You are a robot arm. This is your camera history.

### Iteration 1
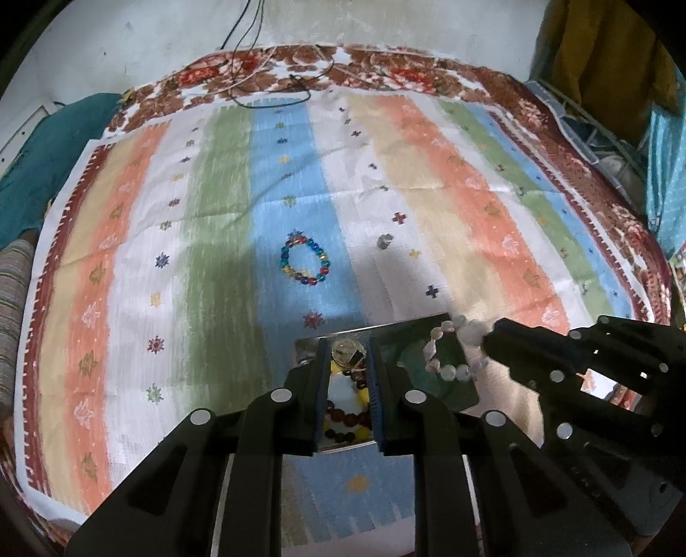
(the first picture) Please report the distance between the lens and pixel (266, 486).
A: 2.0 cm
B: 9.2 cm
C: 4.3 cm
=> C

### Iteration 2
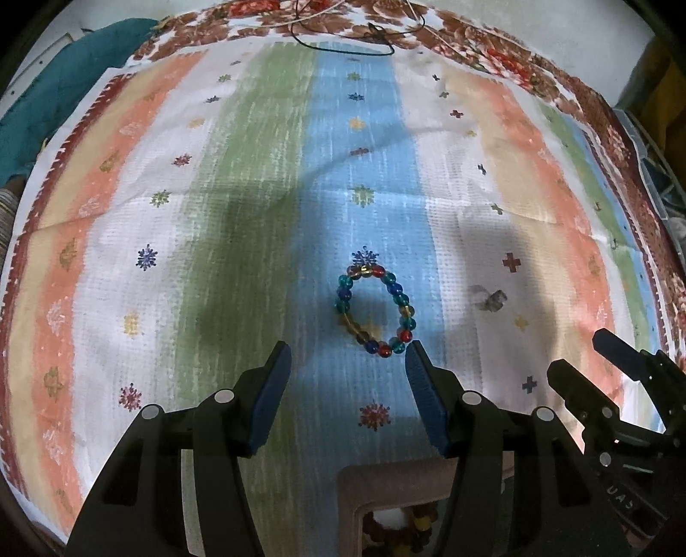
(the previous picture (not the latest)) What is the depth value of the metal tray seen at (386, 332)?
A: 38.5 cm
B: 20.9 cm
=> B
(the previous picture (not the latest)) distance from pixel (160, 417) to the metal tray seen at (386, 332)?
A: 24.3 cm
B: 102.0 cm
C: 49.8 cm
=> A

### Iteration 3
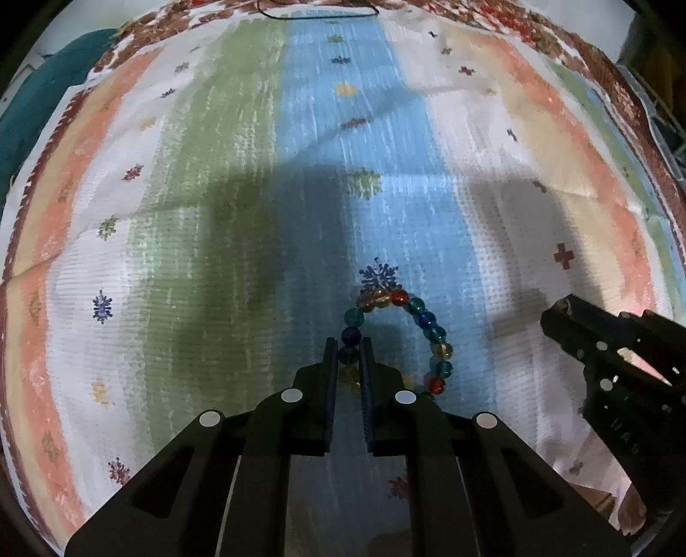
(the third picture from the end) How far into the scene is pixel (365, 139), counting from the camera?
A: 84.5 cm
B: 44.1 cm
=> B
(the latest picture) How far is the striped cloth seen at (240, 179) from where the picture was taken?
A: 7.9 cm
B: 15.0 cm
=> B
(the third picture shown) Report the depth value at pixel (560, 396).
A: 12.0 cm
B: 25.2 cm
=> A
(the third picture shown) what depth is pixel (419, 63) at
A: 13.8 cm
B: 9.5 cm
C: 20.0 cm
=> C
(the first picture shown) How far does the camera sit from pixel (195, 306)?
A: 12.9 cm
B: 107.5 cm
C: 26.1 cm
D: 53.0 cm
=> C
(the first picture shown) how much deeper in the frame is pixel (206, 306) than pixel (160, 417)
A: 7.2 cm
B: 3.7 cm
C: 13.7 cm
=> A
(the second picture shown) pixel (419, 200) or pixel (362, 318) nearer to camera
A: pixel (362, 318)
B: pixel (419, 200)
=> A
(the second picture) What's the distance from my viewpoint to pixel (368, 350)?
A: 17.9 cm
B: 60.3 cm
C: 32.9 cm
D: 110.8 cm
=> A
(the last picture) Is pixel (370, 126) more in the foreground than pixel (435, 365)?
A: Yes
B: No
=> B
